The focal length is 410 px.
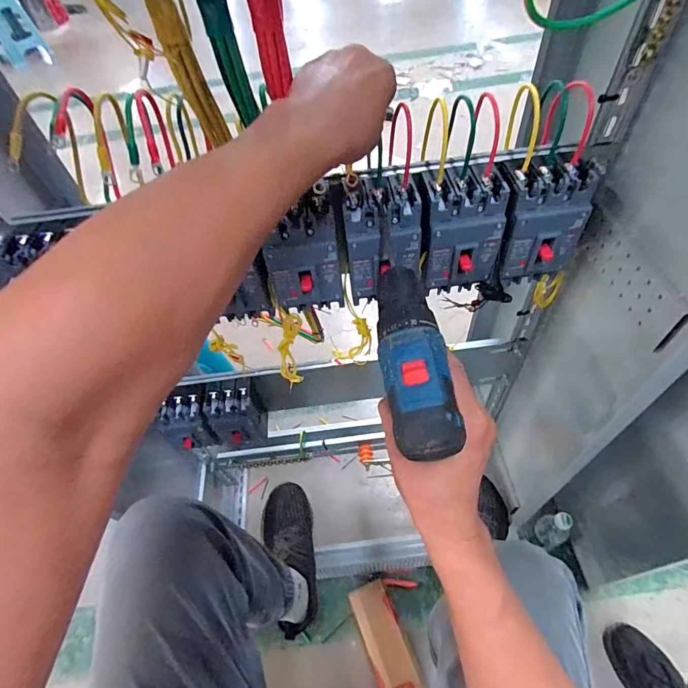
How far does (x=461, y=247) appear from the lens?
418mm

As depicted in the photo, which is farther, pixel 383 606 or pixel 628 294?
pixel 383 606

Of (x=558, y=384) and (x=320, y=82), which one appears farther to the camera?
(x=558, y=384)

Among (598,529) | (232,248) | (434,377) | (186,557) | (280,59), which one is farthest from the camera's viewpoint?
(598,529)

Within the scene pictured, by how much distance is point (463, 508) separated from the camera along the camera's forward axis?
30.0cm

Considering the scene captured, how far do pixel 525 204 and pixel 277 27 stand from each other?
26.3cm

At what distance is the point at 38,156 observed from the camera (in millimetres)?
514

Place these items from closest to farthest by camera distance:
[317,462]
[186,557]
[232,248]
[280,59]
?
[232,248] → [280,59] → [186,557] → [317,462]

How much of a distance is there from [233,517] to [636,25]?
1.226 metres

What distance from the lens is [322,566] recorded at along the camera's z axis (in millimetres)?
910

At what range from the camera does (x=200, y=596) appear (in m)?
0.426

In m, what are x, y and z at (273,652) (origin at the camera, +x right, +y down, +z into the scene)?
(-0.168, 0.737, 0.968)

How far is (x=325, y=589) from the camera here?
98.9 cm

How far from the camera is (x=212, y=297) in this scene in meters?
0.213

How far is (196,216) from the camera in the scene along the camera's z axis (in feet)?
0.661

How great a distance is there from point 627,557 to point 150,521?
2.716 ft

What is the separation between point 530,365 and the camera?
730 millimetres

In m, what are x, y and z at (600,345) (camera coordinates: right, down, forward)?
(0.319, 0.002, 0.504)

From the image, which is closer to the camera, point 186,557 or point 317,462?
point 186,557

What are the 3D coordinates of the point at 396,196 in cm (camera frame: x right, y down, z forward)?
(5.3, -14.8, 40.7)

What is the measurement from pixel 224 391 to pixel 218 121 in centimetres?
42.8

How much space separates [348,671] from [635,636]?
2.082 ft

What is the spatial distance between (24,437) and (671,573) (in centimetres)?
131.3
